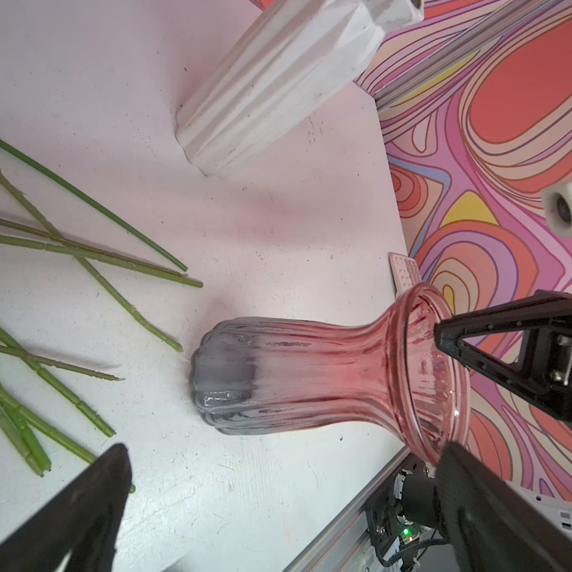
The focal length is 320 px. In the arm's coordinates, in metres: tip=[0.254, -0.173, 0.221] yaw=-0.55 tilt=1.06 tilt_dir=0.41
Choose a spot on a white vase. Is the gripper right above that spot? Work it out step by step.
White vase: at (308, 46)
Where the gripper would land: (73, 426)
Offset right in the picture ≈ 0.061 m
Offset up in the picture ≈ 0.249 m
Picture right, in the arm's axes = (cos(yaw), sin(yaw)) = (cos(-0.55), sin(-0.55)) = (0.853, -0.523)
Picture up, in the arm's axes = (-sin(yaw), cos(yaw)) = (0.523, 0.853)
Move = offset right × picture right + offset up × picture up = 0.061 × (0.853, -0.523) + 0.249 × (0.523, 0.853) = (0.182, 0.180) m
New position = tip + move = (0.254, -0.173) + (0.182, 0.180) = (0.436, 0.007) m
Distance to move = √(0.182² + 0.180²) = 0.256 m
Lined up (within 0.02 m)? 0.256 ≥ 0.02, so no
